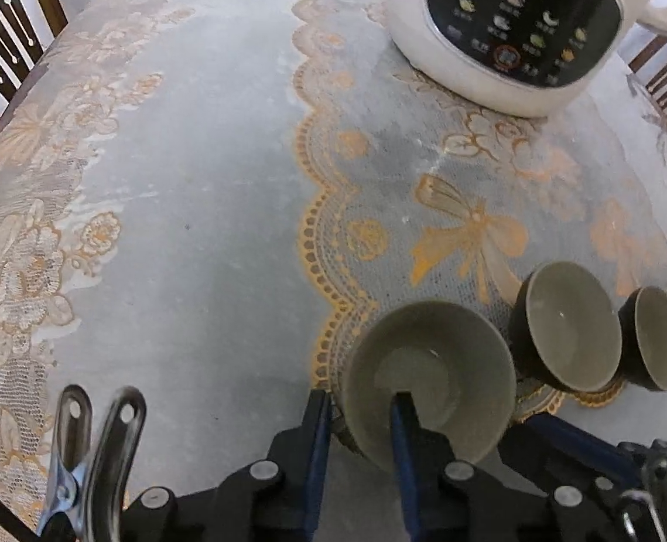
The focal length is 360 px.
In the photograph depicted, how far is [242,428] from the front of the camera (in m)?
0.124

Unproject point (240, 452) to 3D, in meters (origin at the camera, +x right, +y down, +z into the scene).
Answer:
(-0.036, 0.067, 0.120)

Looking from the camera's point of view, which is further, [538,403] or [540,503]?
[538,403]

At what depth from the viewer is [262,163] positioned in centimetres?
17.5

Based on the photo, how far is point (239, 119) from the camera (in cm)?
18.7

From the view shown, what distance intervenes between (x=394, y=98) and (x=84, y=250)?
19.8cm

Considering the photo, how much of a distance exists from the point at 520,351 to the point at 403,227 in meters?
0.079

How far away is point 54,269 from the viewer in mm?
140

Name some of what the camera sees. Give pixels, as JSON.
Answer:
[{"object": "white electric cooker", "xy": [520, 8]}]

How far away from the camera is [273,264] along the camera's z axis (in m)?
0.153

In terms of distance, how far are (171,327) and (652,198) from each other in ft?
1.225

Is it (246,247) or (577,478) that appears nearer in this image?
(577,478)

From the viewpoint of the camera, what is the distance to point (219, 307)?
0.142 meters

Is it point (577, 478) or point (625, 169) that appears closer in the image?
point (577, 478)

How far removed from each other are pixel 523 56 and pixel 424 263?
13.9 cm

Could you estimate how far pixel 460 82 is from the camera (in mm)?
200

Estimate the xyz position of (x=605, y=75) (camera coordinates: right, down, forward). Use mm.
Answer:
(350, -276, 322)

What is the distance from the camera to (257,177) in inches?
6.72
